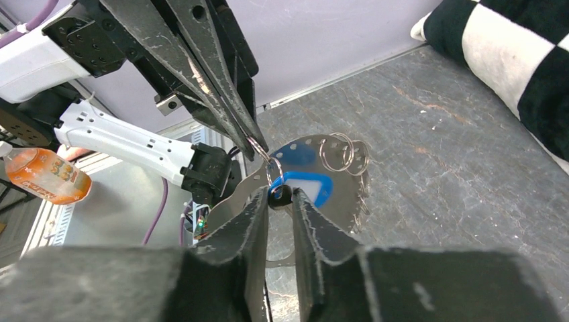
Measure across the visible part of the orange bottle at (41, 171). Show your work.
Actual span ≈ 10.6 cm
Opposite edges: (31, 193), (52, 151)
Span in the image = √((52 − 31)² + (193 − 151)²) = 47 px
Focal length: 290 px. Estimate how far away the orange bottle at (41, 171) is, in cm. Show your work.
Depth = focal length × actual span ÷ span in the image = 290 × 10.6 ÷ 47 = 65.4 cm
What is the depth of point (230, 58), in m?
0.191
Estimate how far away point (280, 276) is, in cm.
47.3
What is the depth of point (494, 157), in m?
0.476
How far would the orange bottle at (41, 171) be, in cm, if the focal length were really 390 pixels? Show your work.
Depth = focal length × actual span ÷ span in the image = 390 × 10.6 ÷ 47 = 88.0 cm
